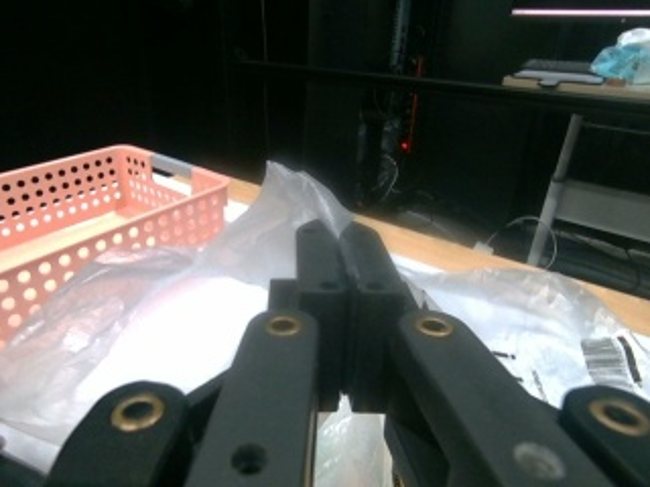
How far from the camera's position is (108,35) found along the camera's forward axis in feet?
3.876

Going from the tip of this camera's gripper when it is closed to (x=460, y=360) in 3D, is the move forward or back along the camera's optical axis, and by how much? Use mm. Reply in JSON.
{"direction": "back", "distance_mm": 48}

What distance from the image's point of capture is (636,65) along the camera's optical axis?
1.039 metres

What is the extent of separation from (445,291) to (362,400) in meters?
0.257

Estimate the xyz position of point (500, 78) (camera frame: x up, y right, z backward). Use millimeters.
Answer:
(645, 681, -1756)

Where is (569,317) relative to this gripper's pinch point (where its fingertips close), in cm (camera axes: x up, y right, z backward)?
(-4.1, 15.6, -18.1)

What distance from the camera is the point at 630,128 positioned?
1.364 metres

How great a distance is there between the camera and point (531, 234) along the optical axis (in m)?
1.679

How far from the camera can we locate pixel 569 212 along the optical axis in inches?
60.10

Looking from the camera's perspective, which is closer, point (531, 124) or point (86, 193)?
point (86, 193)

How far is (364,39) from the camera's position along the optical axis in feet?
5.618

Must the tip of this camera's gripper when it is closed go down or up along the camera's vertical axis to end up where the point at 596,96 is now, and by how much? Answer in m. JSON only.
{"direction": "up", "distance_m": 0.304}

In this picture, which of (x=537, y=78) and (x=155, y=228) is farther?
(x=537, y=78)

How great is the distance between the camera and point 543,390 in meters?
0.291

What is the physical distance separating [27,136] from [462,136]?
1500 millimetres

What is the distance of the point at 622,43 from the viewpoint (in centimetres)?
109.7

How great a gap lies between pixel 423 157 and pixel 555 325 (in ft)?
5.724

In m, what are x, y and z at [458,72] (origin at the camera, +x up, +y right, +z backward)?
(0.710, 0.547, -1.857)

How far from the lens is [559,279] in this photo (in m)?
0.299

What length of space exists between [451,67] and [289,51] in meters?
0.775

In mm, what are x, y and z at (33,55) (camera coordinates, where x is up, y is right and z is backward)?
(458, -710, -1025)

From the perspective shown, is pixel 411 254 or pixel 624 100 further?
pixel 624 100

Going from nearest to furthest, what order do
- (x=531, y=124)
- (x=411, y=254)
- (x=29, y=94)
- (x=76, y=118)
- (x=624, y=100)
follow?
(x=411, y=254)
(x=624, y=100)
(x=29, y=94)
(x=76, y=118)
(x=531, y=124)

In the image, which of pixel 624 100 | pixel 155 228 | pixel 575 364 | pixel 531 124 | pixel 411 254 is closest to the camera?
pixel 575 364

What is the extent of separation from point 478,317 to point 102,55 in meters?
1.263

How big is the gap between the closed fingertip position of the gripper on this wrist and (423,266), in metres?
0.371

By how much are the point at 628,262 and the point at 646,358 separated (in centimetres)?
166.2
